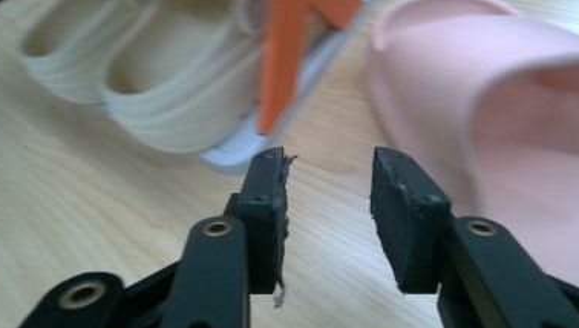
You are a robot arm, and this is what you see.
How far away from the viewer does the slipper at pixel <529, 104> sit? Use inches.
It's 7 in away.
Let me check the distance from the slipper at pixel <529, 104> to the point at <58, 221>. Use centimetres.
About 31 cm, straight-line.
